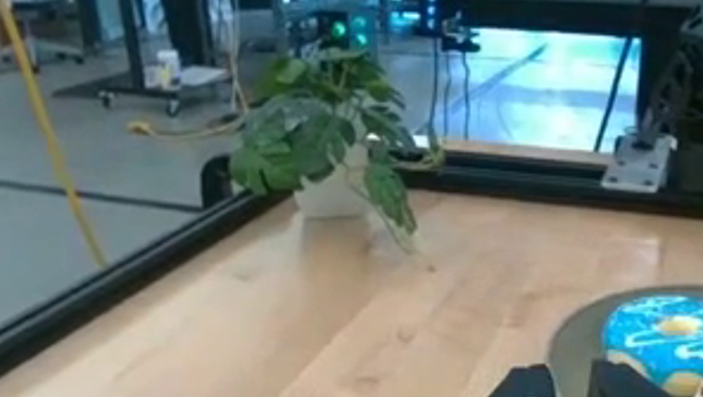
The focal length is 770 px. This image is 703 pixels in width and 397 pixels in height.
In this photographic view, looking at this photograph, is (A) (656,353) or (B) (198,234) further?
(B) (198,234)

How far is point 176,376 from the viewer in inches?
18.44

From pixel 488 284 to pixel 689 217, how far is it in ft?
0.737

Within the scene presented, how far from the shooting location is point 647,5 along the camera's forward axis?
0.986 meters

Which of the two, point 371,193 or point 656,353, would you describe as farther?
point 371,193

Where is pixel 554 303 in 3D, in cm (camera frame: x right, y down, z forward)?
(14.1, 7.2, 51.7)

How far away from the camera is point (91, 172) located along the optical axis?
11.804ft

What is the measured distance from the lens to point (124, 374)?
474 millimetres

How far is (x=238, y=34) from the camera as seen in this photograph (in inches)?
174.48

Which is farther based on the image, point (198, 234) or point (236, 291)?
point (198, 234)

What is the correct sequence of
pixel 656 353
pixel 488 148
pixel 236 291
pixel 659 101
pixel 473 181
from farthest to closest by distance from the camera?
pixel 488 148 → pixel 473 181 → pixel 659 101 → pixel 236 291 → pixel 656 353

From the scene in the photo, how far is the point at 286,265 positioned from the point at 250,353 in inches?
5.05

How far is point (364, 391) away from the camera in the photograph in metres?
0.437

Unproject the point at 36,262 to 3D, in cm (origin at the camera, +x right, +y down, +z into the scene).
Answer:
(-101.2, 21.8, 273.2)

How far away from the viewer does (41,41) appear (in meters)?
5.111

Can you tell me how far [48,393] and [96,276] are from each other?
0.414ft

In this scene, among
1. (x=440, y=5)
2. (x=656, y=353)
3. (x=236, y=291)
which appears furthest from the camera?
(x=440, y=5)

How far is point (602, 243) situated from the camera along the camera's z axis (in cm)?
60.4

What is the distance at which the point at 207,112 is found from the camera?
13.776ft

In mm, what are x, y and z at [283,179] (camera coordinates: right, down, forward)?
(-50, -14, 628)

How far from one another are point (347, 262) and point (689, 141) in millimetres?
311

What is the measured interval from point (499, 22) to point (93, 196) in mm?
2440

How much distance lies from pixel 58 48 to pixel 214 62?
45.95 inches
